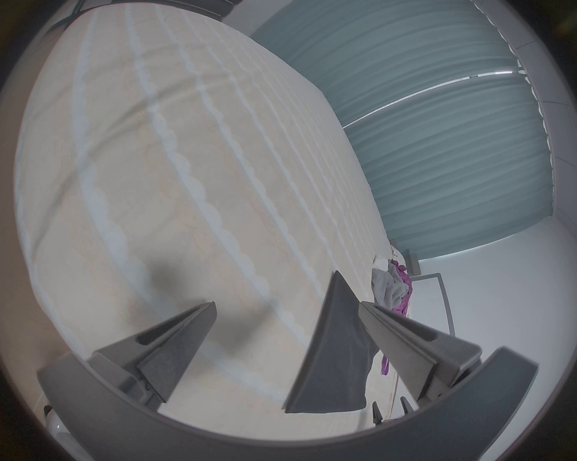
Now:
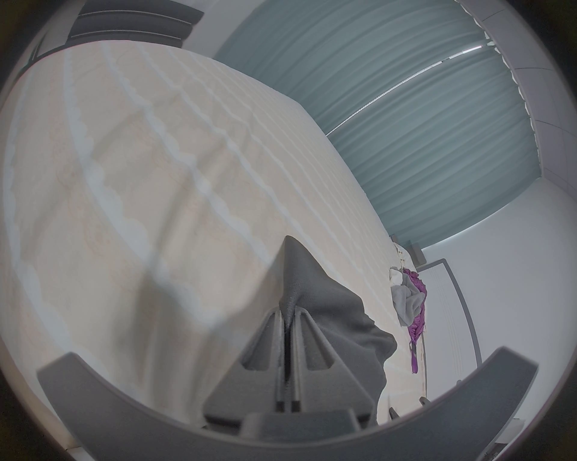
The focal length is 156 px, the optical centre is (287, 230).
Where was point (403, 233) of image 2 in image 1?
[403, 241]
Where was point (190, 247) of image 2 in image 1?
[177, 104]
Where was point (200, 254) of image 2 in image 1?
[181, 109]
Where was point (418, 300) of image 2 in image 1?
[400, 290]
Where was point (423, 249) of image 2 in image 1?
[420, 261]
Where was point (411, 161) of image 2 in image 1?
[423, 168]
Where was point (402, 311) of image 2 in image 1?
[380, 296]
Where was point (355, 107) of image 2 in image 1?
[376, 105]
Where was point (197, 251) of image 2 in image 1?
[180, 108]
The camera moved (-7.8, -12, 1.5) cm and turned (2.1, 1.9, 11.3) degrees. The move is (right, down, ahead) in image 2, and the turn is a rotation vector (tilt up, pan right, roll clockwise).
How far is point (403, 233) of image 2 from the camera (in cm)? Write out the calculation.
In image 1: (403, 241)
Lens distortion: too large to triangulate
Depth by eye ≈ 153.6 cm
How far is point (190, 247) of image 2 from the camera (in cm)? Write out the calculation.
In image 1: (177, 104)
Lens distortion: too large to triangulate
Depth by eye ≈ 10.4 cm
